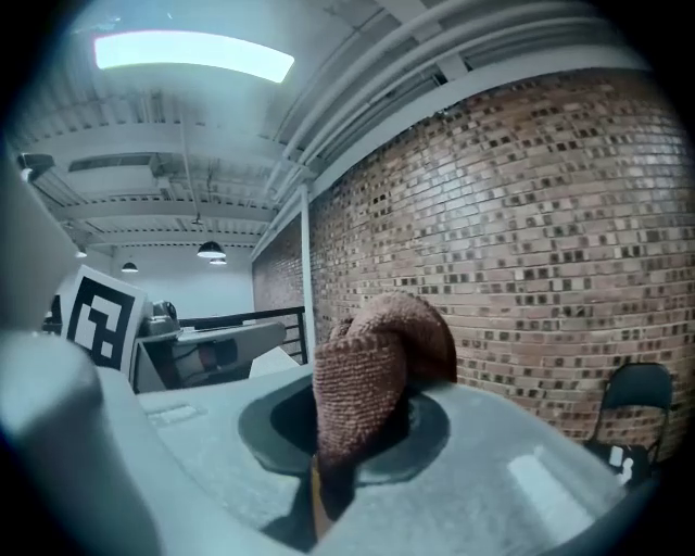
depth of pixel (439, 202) about 869 millimeters
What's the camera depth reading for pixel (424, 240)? about 963 millimeters
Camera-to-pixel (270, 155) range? about 1508 millimeters
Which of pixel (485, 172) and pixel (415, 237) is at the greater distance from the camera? pixel (415, 237)
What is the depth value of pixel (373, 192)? about 1261 millimeters
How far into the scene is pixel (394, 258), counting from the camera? about 1142 millimeters
